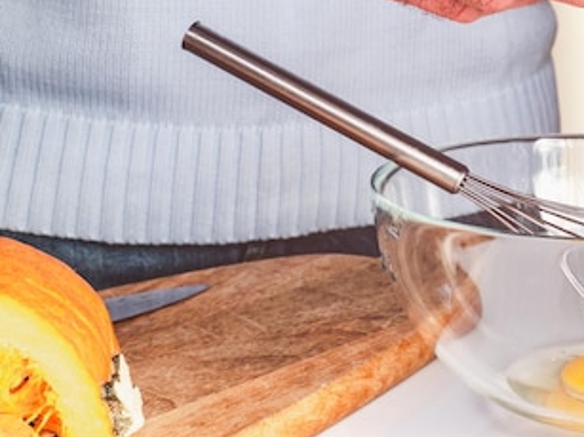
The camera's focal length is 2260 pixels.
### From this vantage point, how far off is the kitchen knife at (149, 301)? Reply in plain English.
103.1 cm from the camera.

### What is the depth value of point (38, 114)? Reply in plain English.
It's about 118.6 cm away.

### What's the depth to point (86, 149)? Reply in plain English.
Estimated at 118.1 cm.

